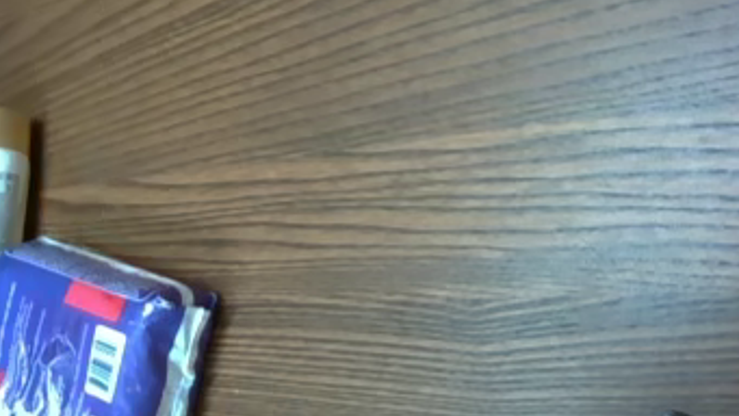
Any idea how far pixel column 365, row 198 is from pixel column 540, row 414 in centimeters? Reply in plain English.
As the crow flies, pixel column 365, row 198 to pixel column 540, row 414 is 12.1 cm.
In terms of depth, which comes first from the camera: pixel column 640, row 248 or pixel column 382, row 5? Reply in plain English.
In the comparison between pixel column 640, row 248 and pixel column 382, row 5, the closer to the camera is pixel column 640, row 248.
I'd like to know the distance between pixel column 124, row 349 and pixel column 503, row 261. I need it in centimeters. Reply in plain English.
The vector from pixel column 124, row 349 to pixel column 503, row 261 has a length of 17.5 cm.
